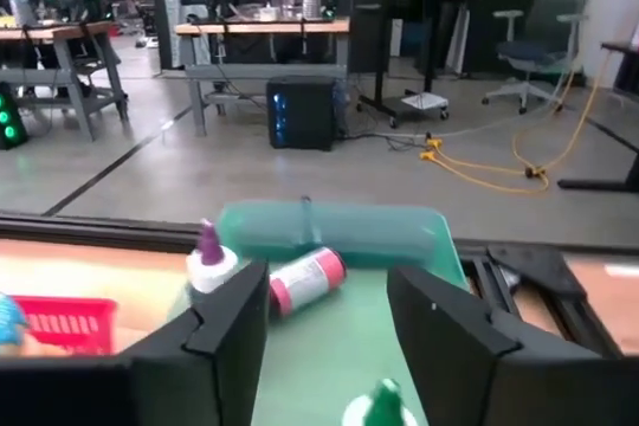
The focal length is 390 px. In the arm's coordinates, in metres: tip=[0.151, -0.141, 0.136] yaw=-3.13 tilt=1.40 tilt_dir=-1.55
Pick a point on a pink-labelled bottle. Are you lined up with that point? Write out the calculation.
Pink-labelled bottle: pixel (305, 278)
Where the gripper would land if it went straight down: below the image
Error right in the image ≈ -0.011 m
Error up in the image ≈ 0.155 m
Image right, in the arm's axes = (cos(yaw), sin(yaw)) = (cos(-3.13), sin(-3.13)) = (-1.000, -0.012)
Image up, in the arm's axes = (-sin(yaw), cos(yaw)) = (0.012, -1.000)
Move = error right × image right + error up × image up = -0.011 × (-1.000, -0.012) + 0.155 × (0.012, -1.000) = (0.013, -0.155) m
Goal = tip + move = (0.151, -0.141) + (0.013, -0.155) = (0.164, -0.296) m
Distance to move = √(0.013² + (-0.155)²) = 0.156 m
Lined up (within 0.02 m)? 0.156 ≥ 0.02, so no
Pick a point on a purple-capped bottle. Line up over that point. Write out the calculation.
Purple-capped bottle: pixel (208, 256)
Where the gripper would land if it went straight down: below the image
Error right in the image ≈ -0.066 m
Error up in the image ≈ 0.092 m
Image right, in the arm's axes = (cos(yaw), sin(yaw)) = (cos(-3.13), sin(-3.13)) = (-1.000, -0.012)
Image up, in the arm's axes = (-sin(yaw), cos(yaw)) = (0.012, -1.000)
Move = error right × image right + error up × image up = -0.066 × (-1.000, -0.012) + 0.092 × (0.012, -1.000) = (0.067, -0.091) m
Goal = tip + move = (0.151, -0.141) + (0.067, -0.091) = (0.218, -0.232) m
Distance to move = √(0.067² + (-0.091)²) = 0.113 m
Lined up before the move (within 0.02 m)? 0.113 ≥ 0.02, so no
